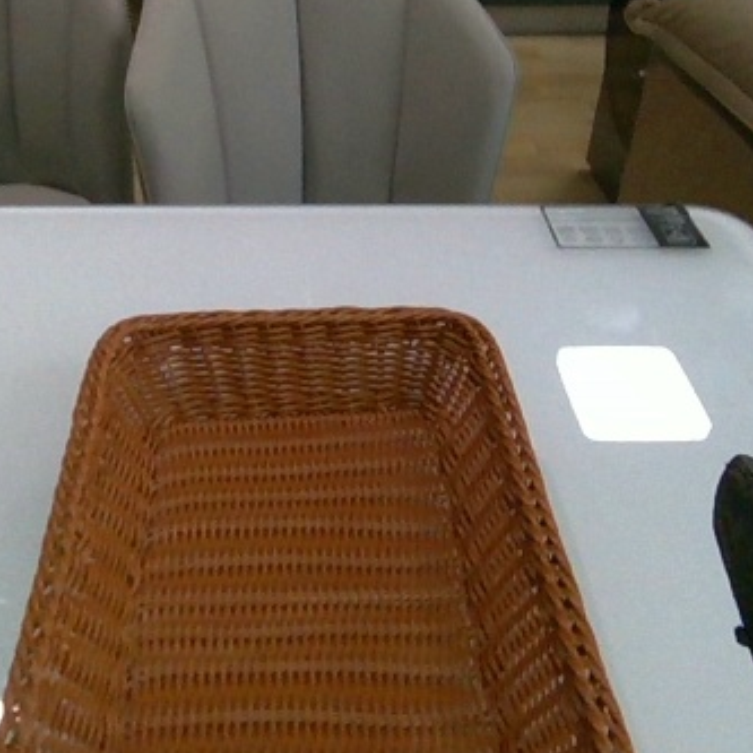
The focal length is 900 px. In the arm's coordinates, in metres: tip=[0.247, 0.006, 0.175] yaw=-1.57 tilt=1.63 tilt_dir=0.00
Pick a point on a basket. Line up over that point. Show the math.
Basket: pixel (306, 600)
Going straight down, the gripper lands: below the picture
Gap right in the picture ≈ 0.001 m
Gap up in the picture ≈ 0.261 m
Picture right, in the arm's axes = (cos(yaw), sin(yaw)) = (cos(-1.57), sin(-1.57)) = (0.001, -1.000)
Picture up, in the arm's axes = (-sin(yaw), cos(yaw)) = (1.000, 0.001)
Move = gap right * picture right + gap up * picture up = 0.001 * (0.001, -1.000) + 0.261 * (1.000, 0.001) = (0.261, -0.001) m
New position = tip + move = (0.247, 0.006) + (0.261, -0.001) = (0.508, 0.005) m
Length of the move = sqrt(0.261^2 + (-0.001)^2) = 0.261 m
Already lined up (within 0.02 m)? 0.261 >= 0.02, so no
